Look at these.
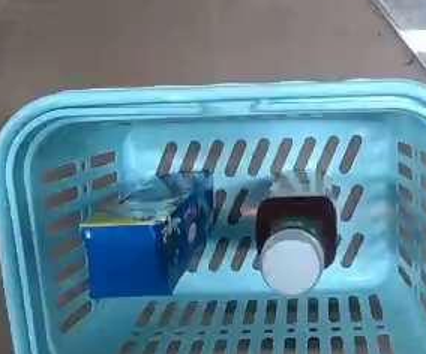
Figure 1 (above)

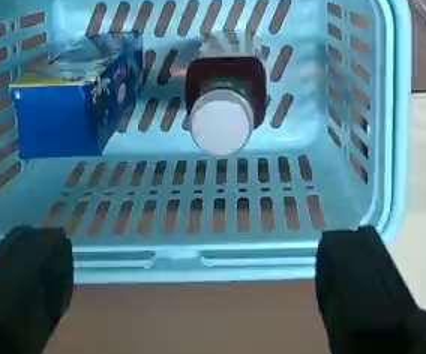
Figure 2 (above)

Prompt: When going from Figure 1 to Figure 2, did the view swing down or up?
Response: down

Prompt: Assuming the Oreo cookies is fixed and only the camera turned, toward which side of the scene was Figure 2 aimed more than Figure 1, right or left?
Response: right

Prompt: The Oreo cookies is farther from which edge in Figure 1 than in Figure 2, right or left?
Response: left

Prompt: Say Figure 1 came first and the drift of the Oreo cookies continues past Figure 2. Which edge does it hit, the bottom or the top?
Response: the top

